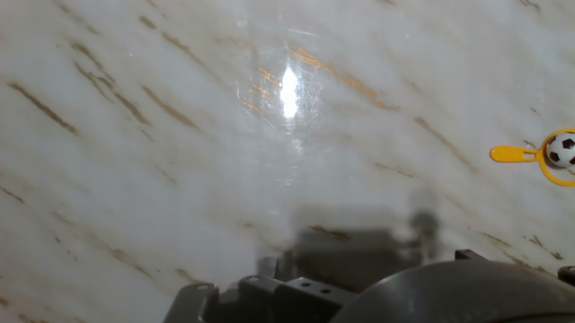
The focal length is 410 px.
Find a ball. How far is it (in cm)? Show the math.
Location: (561, 143)
Opposite edges: (560, 134), (560, 166)
Size in the image = 166 − 134 = 32 px
Real size ≈ 3.2 cm
Distance from the camera = focal length × real size / size in the image = 410 × 3.2 / 32 = 41.0 cm
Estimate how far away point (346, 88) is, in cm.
42.3
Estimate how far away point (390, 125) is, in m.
0.424
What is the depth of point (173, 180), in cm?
42.4
